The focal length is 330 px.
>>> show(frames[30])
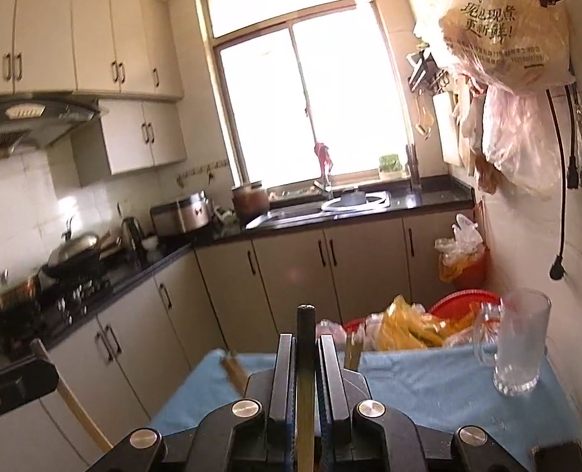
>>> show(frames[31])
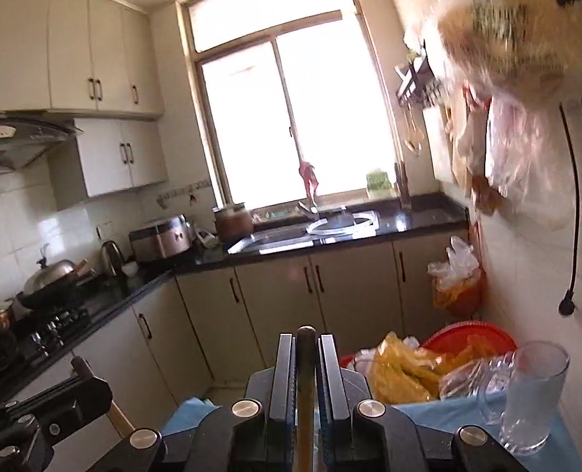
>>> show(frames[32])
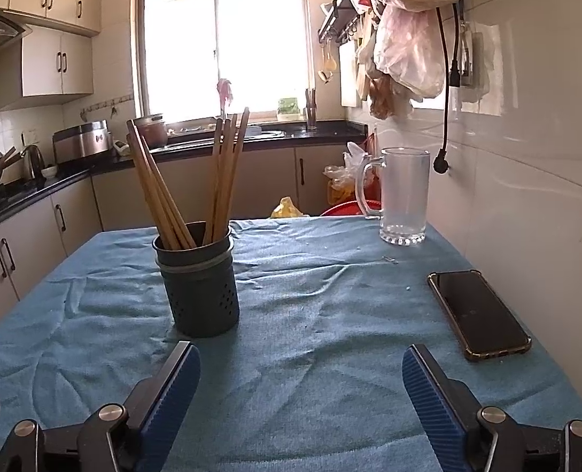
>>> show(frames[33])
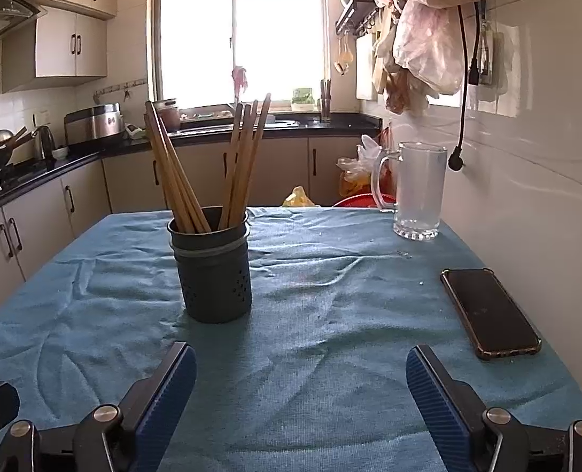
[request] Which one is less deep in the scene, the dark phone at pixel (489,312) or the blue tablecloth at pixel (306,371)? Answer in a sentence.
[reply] Between the dark phone at pixel (489,312) and the blue tablecloth at pixel (306,371), the one more in the foreground is the blue tablecloth.
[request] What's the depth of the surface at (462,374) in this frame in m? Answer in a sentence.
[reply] The depth of the surface at (462,374) is 0.25 metres.
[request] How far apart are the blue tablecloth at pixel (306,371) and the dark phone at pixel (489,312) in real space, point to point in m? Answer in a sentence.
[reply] The Euclidean distance from the blue tablecloth at pixel (306,371) to the dark phone at pixel (489,312) measures 0.21 metres.
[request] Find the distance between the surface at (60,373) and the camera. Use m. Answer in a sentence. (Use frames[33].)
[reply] Seen from the camera, the surface at (60,373) lies at a depth of 0.24 metres.
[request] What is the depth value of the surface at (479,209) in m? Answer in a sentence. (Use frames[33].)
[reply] The surface at (479,209) sits 0.63 metres from the camera.
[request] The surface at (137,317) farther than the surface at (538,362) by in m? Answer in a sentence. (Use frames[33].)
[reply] Along the optical axis, the surface at (137,317) is offset behind the surface at (538,362) by 0.10 metres.
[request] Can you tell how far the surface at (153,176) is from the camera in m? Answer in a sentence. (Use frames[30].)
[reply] The range from the camera to the surface at (153,176) is 2.27 metres.
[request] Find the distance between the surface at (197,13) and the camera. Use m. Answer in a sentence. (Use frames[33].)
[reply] Seen from the camera, the surface at (197,13) lies at a depth of 1.78 metres.
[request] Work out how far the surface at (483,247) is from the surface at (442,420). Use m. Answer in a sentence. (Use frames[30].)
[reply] A string stretched from the surface at (483,247) to the surface at (442,420) would measure 0.94 metres.
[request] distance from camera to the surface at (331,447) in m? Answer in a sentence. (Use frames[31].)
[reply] The distance between the lens and the surface at (331,447) is 0.07 metres.
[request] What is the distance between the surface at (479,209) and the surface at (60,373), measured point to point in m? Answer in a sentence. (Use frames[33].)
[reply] Measured in 3D, the distance from the surface at (479,209) to the surface at (60,373) is 0.76 metres.
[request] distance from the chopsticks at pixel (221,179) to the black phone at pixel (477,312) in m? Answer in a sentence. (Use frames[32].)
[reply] In the real scene, the chopsticks at pixel (221,179) and the black phone at pixel (477,312) are separated by 0.32 metres, point to point.
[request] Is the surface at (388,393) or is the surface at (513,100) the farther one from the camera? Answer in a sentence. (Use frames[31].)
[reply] Between the surface at (388,393) and the surface at (513,100), the greater distance from the camera belongs to the surface at (388,393).
